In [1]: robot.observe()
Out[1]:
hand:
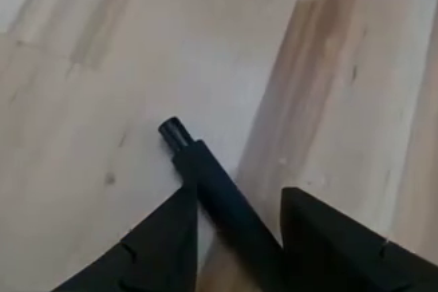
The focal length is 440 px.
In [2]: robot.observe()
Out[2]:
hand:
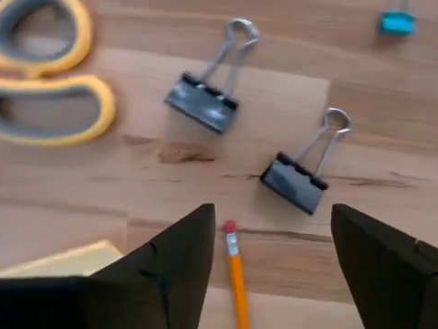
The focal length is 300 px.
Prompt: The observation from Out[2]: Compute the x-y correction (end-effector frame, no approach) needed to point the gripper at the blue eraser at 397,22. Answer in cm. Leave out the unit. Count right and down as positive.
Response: 6.2, -7.0

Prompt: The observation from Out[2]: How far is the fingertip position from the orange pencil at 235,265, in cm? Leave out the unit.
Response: 8.0

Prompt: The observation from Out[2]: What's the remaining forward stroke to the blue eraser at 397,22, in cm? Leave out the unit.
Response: 6.3

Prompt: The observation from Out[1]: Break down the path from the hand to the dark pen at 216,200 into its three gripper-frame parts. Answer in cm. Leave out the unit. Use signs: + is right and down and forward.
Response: -0.7, -0.1, 0.1

